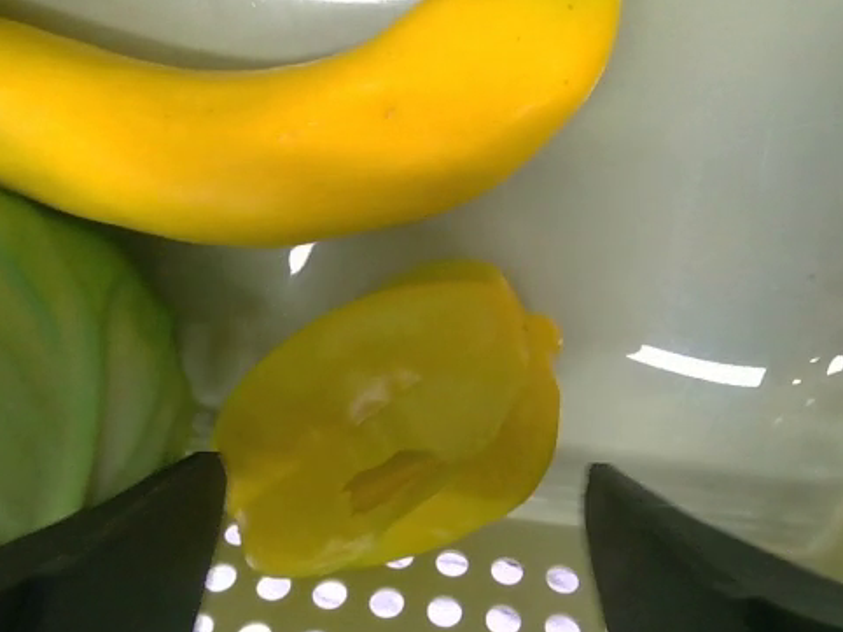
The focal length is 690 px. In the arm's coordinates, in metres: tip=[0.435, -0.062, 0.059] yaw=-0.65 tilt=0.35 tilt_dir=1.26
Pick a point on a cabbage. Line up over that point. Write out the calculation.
Cabbage: pixel (25, 384)
Spot straight below the gripper: (398, 479)
Offset right in the image ≈ -0.063 m
Offset up in the image ≈ 0.033 m
Image right, in the arm's axes = (cos(yaw), sin(yaw)) = (cos(-0.65), sin(-0.65)) = (0.796, -0.605)
Image up, in the arm's axes = (-sin(yaw), cos(yaw)) = (0.605, 0.796)
Move = offset right × image right + offset up × image up = -0.063 × (0.796, -0.605) + 0.033 × (0.605, 0.796) = (-0.030, 0.064) m
New position = tip + move = (0.435, -0.062) + (-0.030, 0.064) = (0.405, 0.002) m
Distance to move = √((-0.030)² + 0.064²) = 0.071 m
Lined up before the move (within 0.02 m)? 0.071 ≥ 0.02, so no
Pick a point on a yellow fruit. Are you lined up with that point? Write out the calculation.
Yellow fruit: pixel (385, 132)
Spot straight below the gripper: (398, 479)
Offset right in the image ≈ 0.000 m
Offset up in the image ≈ 0.071 m
Image right, in the arm's axes = (cos(yaw), sin(yaw)) = (cos(-0.65), sin(-0.65)) = (0.796, -0.605)
Image up, in the arm's axes = (-sin(yaw), cos(yaw)) = (0.605, 0.796)
Move = offset right × image right + offset up × image up = 0.000 × (0.796, -0.605) + 0.071 × (0.605, 0.796) = (0.043, 0.057) m
New position = tip + move = (0.435, -0.062) + (0.043, 0.057) = (0.478, -0.005) m
Distance to move = √(0.043² + 0.057²) = 0.071 m
Lined up (within 0.02 m)? 0.071 ≥ 0.02, so no
